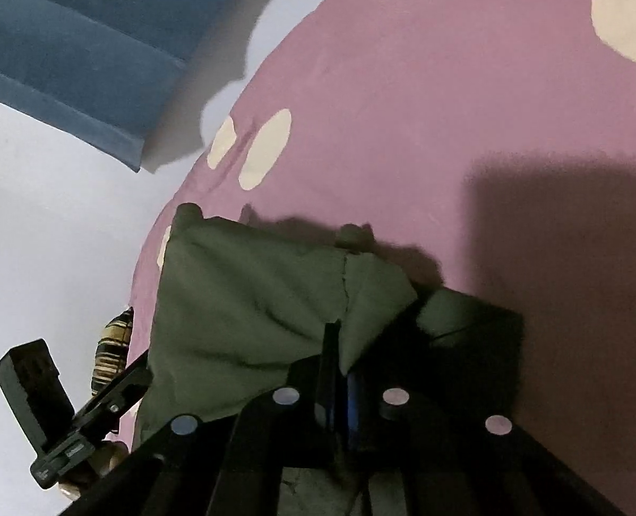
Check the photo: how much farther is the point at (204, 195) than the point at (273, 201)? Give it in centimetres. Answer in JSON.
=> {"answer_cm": 21.4}
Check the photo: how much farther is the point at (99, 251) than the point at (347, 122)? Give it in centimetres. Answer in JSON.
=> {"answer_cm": 99.1}
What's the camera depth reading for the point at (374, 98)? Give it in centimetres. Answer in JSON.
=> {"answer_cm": 19.1}
